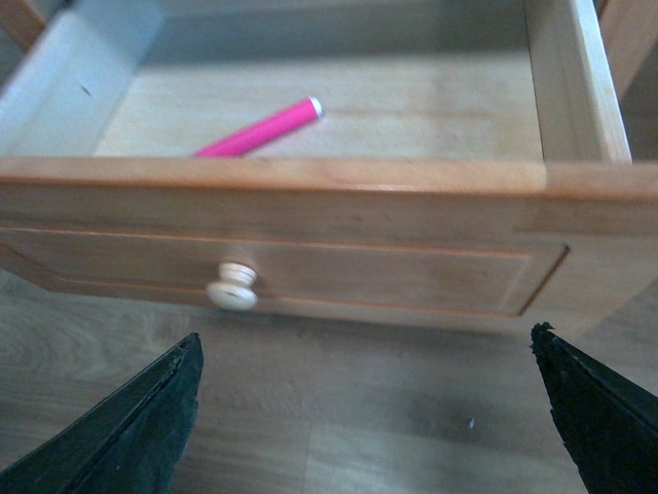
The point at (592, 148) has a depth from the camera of 18.5cm.
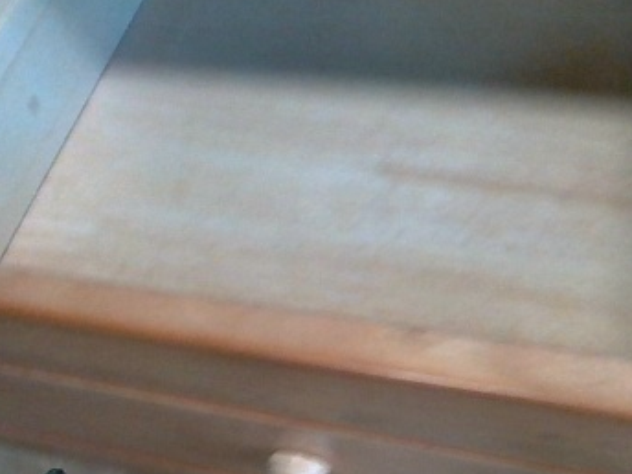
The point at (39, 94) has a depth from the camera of 35.2cm.
